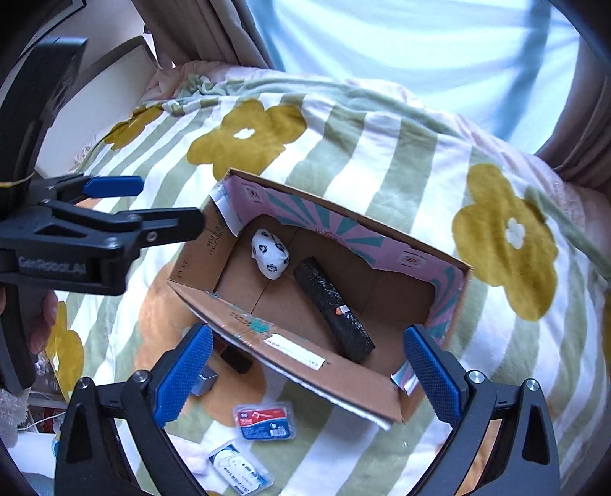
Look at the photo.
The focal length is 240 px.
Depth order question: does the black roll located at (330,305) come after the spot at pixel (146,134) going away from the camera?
No.
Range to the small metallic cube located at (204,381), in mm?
About 266 mm.
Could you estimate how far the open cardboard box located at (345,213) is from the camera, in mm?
About 247 mm.
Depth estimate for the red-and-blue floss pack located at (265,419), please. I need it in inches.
About 9.5 in.
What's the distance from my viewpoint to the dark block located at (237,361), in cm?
About 29.1 cm.
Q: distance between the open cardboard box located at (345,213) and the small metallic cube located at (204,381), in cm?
About 29.2 cm.
